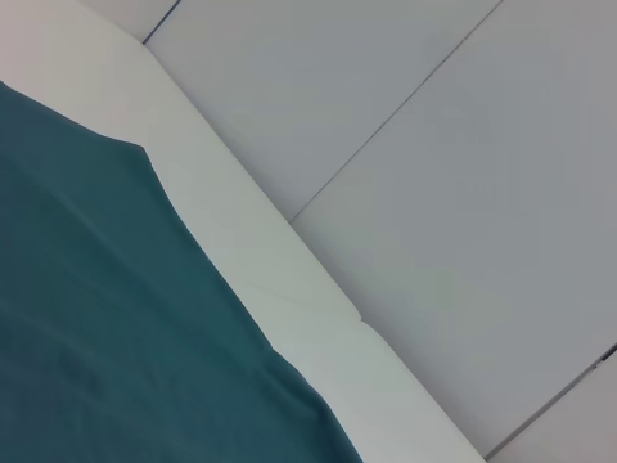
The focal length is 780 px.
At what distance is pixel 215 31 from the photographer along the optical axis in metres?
1.155

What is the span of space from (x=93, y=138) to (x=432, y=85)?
48.3cm

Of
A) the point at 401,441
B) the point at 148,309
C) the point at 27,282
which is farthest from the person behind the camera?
the point at 401,441

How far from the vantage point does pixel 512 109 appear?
3.063 feet

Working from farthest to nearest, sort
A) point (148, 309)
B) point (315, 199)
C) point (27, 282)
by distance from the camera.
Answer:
point (315, 199)
point (148, 309)
point (27, 282)

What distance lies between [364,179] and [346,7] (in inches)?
9.41

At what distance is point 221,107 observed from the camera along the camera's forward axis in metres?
1.135

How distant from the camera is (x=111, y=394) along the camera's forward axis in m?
0.385

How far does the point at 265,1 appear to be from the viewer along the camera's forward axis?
3.688 feet

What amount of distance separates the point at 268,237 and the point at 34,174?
38.7cm

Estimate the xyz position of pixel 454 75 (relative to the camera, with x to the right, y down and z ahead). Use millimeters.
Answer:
(178, -192, 977)

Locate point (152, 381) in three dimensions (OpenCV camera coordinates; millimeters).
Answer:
(-86, 82, 425)

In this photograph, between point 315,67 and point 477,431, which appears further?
point 315,67

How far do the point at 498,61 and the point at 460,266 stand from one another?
0.250 m

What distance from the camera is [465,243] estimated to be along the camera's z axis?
3.052 feet

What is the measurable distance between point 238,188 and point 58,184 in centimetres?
42.8

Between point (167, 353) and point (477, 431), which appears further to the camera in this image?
point (477, 431)

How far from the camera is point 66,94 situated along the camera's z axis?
2.362ft

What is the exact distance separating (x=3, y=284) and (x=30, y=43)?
0.438 m

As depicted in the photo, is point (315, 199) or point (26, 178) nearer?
point (26, 178)

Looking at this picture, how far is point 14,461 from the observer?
0.984 ft

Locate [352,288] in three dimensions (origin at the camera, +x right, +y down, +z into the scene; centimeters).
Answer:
(5.6, 7.2, 98.8)

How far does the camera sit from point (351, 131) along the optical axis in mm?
1032
